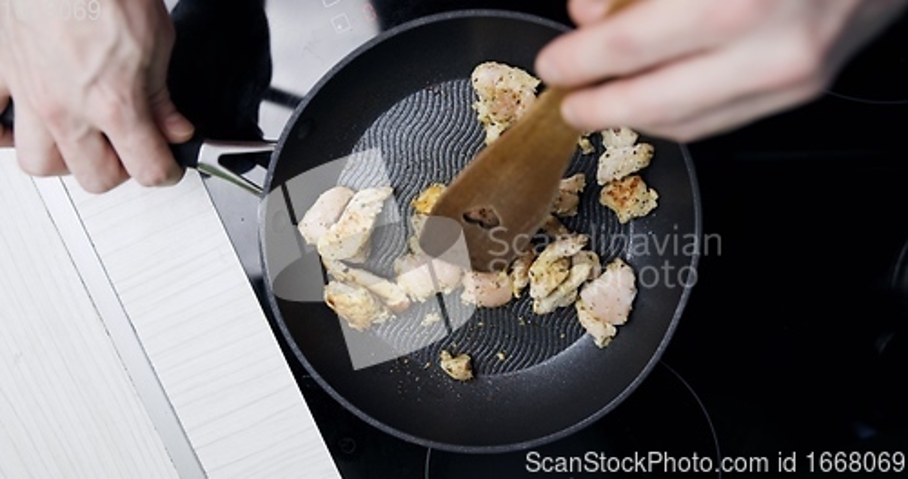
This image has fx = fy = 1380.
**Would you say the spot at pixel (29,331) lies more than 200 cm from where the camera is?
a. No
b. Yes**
a. No

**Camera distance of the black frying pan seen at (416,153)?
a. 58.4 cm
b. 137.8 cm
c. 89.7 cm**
c. 89.7 cm

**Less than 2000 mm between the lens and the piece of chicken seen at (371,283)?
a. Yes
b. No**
a. Yes

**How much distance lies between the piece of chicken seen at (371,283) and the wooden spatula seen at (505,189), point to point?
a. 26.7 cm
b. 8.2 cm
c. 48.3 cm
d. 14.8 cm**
d. 14.8 cm

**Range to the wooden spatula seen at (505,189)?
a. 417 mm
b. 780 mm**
b. 780 mm

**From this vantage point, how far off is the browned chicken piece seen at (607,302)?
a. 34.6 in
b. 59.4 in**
a. 34.6 in

